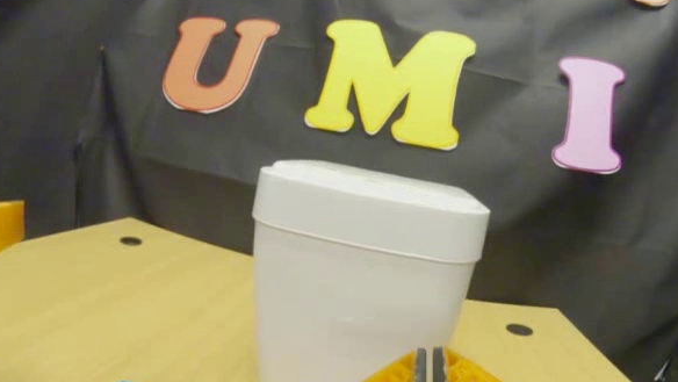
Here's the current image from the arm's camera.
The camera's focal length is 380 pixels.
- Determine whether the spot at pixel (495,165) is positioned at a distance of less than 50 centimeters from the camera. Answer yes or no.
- No.
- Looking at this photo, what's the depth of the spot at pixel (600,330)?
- 0.690 meters.
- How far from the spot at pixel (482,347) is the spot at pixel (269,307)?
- 0.410 meters.
